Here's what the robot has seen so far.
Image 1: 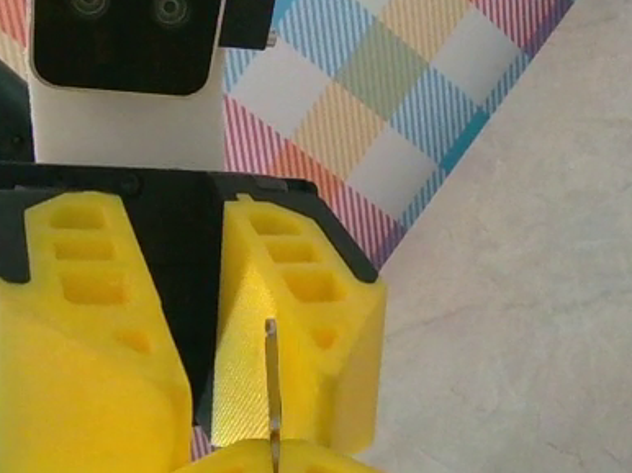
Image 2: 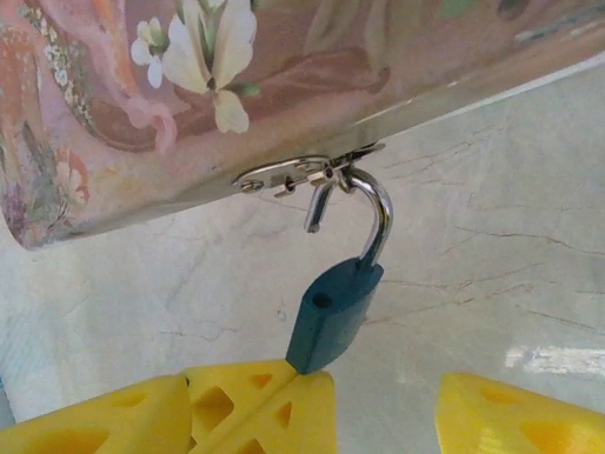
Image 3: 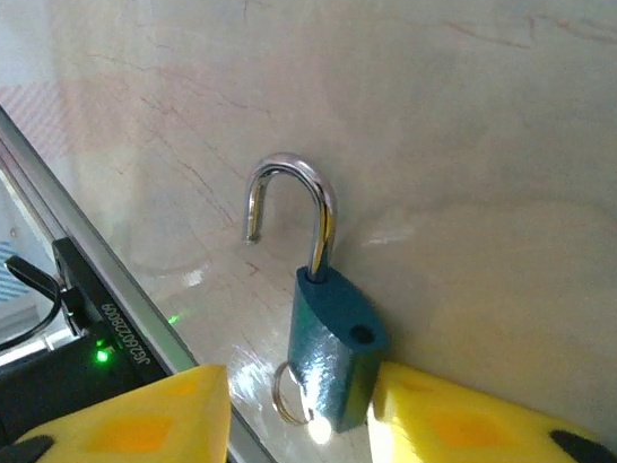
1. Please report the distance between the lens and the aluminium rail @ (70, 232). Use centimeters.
26.6
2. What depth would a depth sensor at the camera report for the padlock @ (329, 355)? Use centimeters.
8.6
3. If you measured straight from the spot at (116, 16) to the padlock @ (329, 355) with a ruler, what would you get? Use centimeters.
11.6
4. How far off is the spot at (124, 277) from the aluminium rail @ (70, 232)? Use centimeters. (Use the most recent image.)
7.7
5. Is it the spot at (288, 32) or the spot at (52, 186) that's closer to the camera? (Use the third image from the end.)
spot at (52, 186)
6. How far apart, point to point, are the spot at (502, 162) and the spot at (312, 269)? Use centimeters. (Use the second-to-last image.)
8.8
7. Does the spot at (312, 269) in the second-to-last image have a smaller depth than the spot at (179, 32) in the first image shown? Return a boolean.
false
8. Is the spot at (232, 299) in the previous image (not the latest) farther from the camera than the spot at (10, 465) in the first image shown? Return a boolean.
true
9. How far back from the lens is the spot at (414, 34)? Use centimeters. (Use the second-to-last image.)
6.2
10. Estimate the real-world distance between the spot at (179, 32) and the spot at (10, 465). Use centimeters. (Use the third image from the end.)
10.0
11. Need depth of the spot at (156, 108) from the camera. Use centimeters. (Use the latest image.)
13.0
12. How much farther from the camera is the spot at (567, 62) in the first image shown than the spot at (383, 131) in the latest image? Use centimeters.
60.5
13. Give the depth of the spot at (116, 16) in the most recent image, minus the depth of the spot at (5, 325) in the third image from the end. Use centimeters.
3.5
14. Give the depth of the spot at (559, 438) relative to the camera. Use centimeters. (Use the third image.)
6.3
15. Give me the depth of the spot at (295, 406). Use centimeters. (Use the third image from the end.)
10.6
